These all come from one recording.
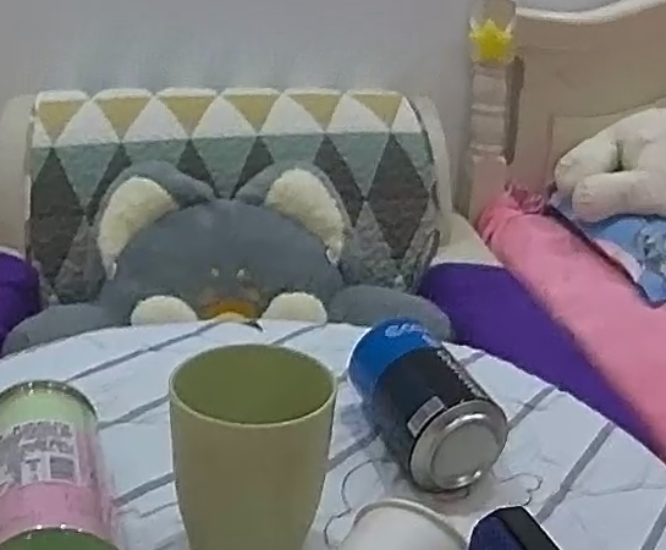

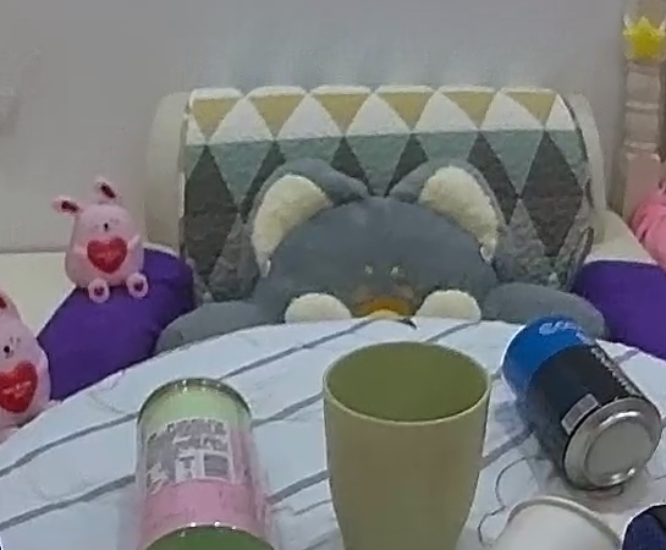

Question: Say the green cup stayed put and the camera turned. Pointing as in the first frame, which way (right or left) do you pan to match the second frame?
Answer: left

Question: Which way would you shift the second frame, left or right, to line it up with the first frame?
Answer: left

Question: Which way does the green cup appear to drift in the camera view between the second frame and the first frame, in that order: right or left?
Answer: left

